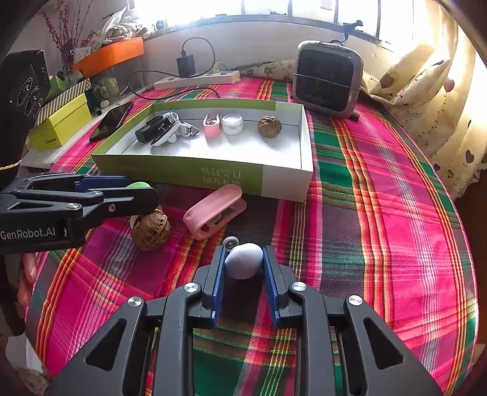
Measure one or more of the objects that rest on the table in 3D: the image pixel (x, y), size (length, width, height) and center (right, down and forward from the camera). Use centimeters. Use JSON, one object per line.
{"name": "pink plastic clip", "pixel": [208, 217], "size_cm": [4.7, 1.7, 2.4], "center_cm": [-2.0, 1.2, 13.8]}

